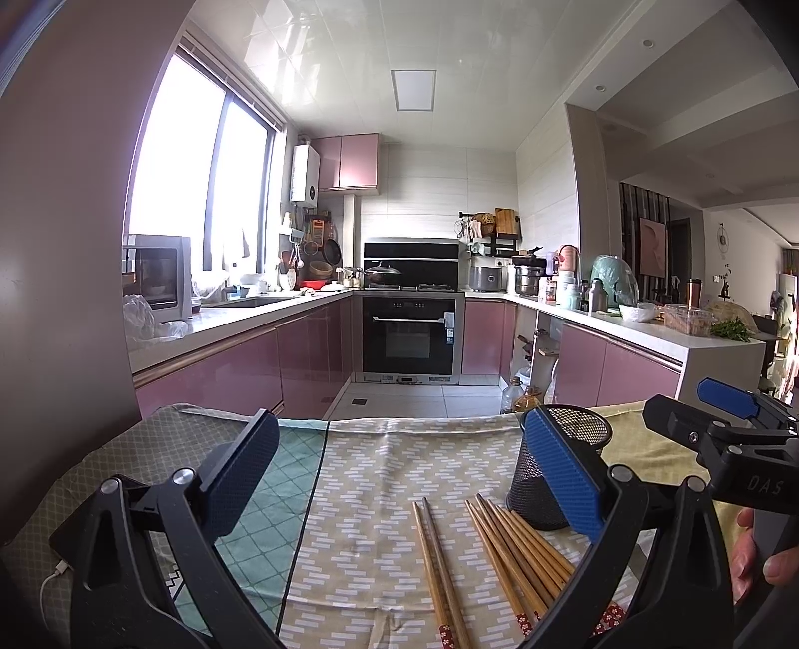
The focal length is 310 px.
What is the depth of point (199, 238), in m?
1.453
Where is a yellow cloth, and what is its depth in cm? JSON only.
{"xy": [644, 445], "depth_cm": 31.8}
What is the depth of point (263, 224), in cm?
222.7
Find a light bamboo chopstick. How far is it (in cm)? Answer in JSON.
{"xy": [434, 532], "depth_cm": 22.7}
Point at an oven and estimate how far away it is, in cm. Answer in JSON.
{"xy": [412, 332], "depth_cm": 253.0}
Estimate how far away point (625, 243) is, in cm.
283.6
